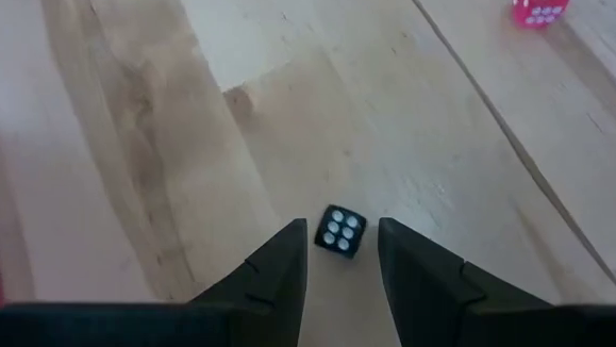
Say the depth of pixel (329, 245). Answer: 106 millimetres
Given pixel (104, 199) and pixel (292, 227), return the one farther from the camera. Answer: pixel (104, 199)
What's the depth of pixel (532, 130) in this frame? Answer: 118 millimetres
